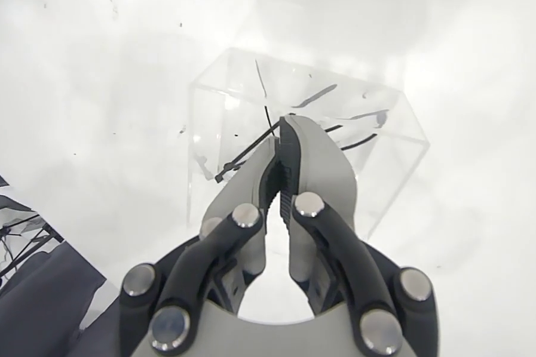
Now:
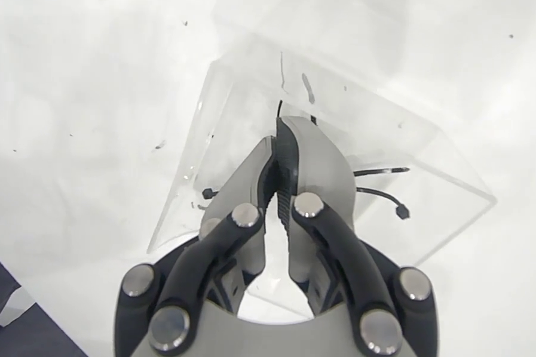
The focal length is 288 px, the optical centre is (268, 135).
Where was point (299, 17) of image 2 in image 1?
[264, 1]
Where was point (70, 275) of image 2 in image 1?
[134, 257]
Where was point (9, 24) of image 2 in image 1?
[48, 56]
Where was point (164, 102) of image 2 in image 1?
[175, 95]
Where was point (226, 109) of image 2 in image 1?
[225, 90]
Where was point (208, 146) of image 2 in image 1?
[218, 125]
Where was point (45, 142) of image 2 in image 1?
[93, 145]
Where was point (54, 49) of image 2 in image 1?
[85, 68]
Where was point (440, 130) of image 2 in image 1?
[413, 74]
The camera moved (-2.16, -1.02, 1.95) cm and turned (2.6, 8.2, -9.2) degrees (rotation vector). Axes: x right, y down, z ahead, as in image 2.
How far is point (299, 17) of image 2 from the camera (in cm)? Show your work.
Match in image 1: (264, 1)
Lens distortion: small
Corrected for the turn = (264, 1) rotated by (-2.6, -8.2, 9.2) degrees = (243, 13)
Disparity in x = 243 − 299 = -56 px
Pixels from centre = 243 − 268 = -25 px
Depth = (focal length × move right − pixels from centre × move ahead) / disparity = (288 × (-2.16) − (-25) × 1.95) / (-56) = (-622.08 − (-48.75)) / (-56) = -573.33 / (-56) = 10.2 cm
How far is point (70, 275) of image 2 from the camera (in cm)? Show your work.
Match in image 1: (134, 257)
Lens distortion: too large to triangulate
Depth by eye ≈ 22.0 cm
